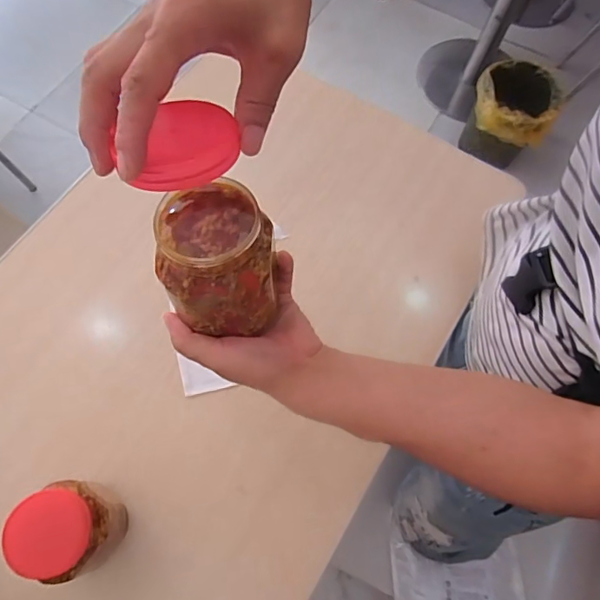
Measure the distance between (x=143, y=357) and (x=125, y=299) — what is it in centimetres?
8.2

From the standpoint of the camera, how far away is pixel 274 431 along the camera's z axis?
56.0 cm

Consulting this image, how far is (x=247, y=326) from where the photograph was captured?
35.8 centimetres

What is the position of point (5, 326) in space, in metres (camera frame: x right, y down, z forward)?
(-0.353, 0.032, 0.575)

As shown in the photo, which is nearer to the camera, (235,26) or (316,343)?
(235,26)

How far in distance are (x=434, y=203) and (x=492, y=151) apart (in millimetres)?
986

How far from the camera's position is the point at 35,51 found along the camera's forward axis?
5.539 feet

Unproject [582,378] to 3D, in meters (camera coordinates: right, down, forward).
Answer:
(0.223, 0.062, 0.384)

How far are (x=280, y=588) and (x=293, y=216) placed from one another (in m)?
0.445

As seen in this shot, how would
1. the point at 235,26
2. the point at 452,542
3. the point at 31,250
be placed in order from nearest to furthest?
the point at 235,26 < the point at 31,250 < the point at 452,542

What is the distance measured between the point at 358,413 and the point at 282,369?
65 millimetres

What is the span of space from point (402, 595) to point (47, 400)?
2.051 feet

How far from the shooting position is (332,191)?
690 mm

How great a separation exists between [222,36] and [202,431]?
429 mm

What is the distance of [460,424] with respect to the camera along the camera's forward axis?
13.31 inches

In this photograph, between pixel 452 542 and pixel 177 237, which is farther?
pixel 452 542

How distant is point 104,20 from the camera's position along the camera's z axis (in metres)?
1.821

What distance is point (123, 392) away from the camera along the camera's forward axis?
0.562 metres

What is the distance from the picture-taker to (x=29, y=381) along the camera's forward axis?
0.557 m

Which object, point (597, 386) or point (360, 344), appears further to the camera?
point (360, 344)

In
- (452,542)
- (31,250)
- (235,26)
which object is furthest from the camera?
(452,542)

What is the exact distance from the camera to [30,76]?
1668 millimetres

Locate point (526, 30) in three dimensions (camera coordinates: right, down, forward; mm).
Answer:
(872, -1036, 1872)
